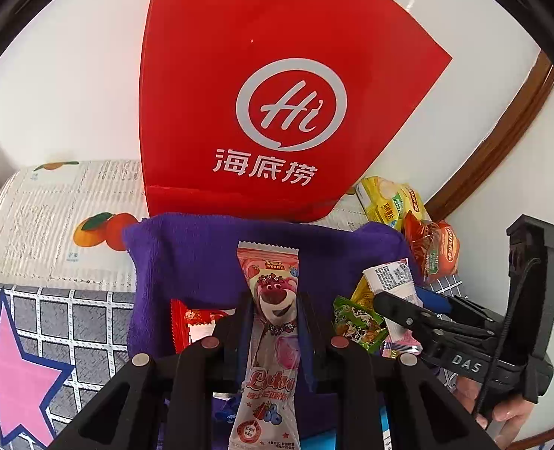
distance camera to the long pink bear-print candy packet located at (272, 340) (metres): 0.103
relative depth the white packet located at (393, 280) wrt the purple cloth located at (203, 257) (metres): -0.037
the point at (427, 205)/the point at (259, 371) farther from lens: point at (427, 205)
